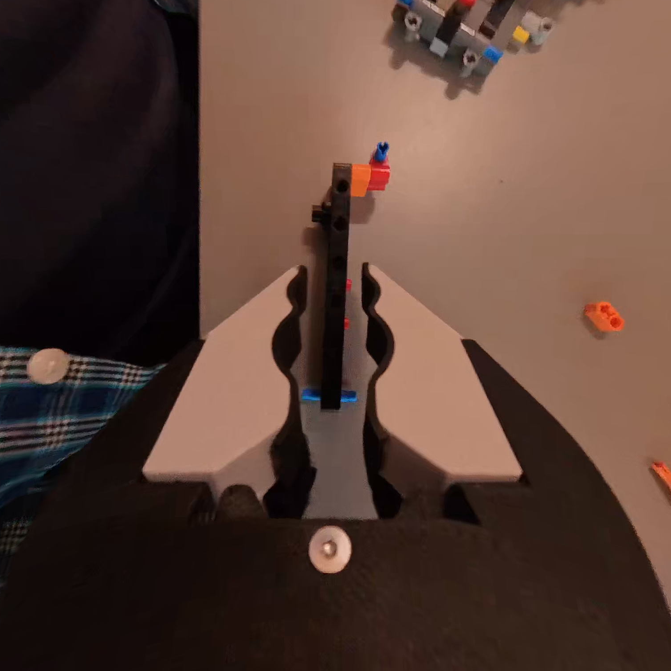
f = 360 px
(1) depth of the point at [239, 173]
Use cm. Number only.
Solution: 16.5
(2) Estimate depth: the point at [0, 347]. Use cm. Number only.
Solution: 10.8
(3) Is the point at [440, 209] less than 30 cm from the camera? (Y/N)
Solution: Y
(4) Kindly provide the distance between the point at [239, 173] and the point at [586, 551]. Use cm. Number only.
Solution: 17.6
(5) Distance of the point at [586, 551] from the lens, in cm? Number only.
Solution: 5.6
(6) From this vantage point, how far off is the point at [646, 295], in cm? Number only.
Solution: 17.3
